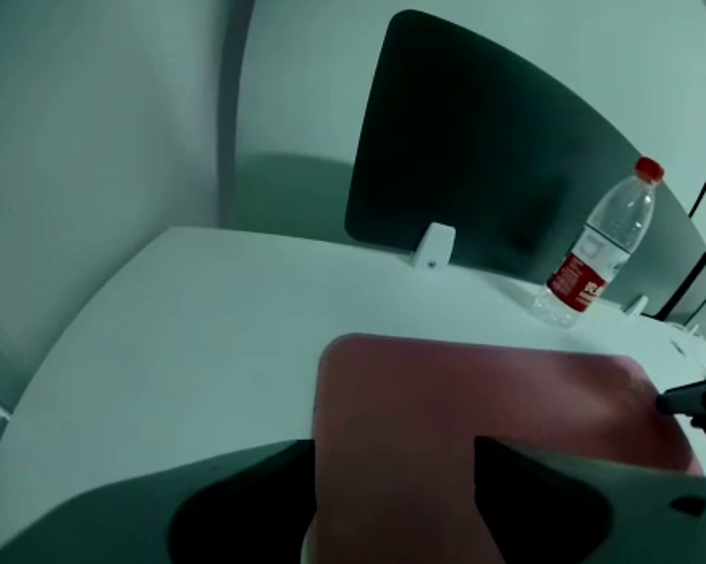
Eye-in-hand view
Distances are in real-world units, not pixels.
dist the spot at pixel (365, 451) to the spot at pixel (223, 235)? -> 27.6 cm
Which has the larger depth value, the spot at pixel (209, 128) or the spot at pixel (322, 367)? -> the spot at pixel (209, 128)
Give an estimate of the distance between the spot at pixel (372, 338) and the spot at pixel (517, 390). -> 13.3 cm
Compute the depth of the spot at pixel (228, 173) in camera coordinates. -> 42.8 cm
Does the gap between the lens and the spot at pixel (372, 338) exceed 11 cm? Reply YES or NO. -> YES
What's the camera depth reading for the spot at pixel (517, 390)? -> 16.1 cm
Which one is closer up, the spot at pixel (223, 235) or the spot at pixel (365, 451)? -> the spot at pixel (365, 451)
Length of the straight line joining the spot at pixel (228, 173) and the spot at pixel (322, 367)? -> 42.6 cm
